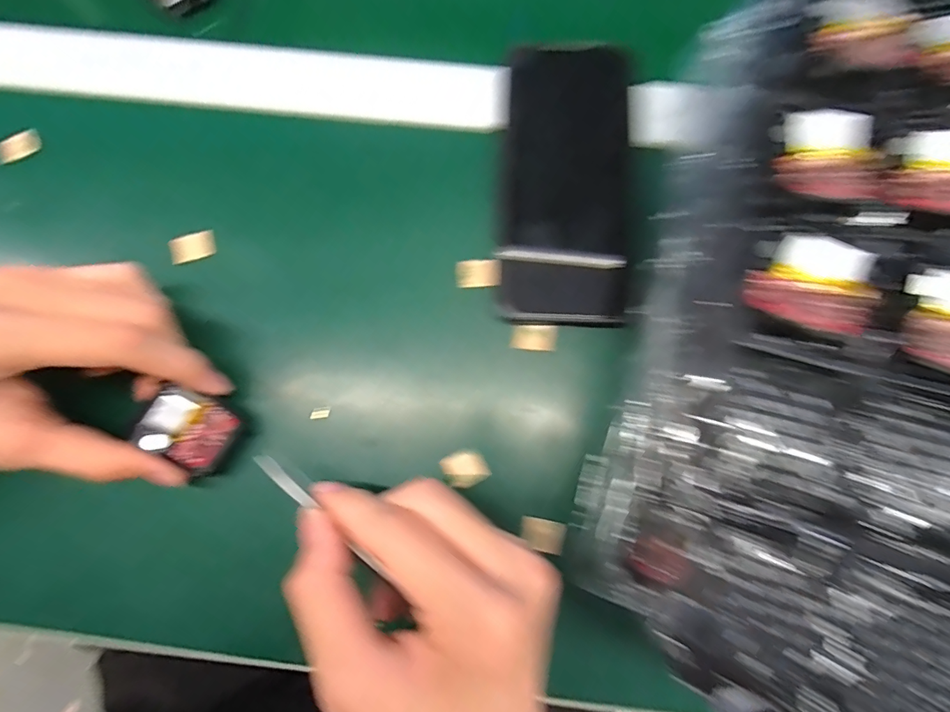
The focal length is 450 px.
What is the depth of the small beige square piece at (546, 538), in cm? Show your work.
Opposite edges: (520, 531), (564, 540)
Physical size ≈ 2.3 cm
Apparent size = √((564 − 520)² + (540 − 531)²) = 45 px
Depth = focal length × physical size ÷ apparent size = 450 × 2.3 ÷ 45 = 23.0 cm
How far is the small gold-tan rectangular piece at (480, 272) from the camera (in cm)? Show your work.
Opposite edges: (455, 273), (500, 271)
Physical size ≈ 2.5 cm
Apparent size = √((500 − 455)² + (273 − 271)²) = 45 px
Depth = focal length × physical size ÷ apparent size = 450 × 2.5 ÷ 45 = 25.0 cm
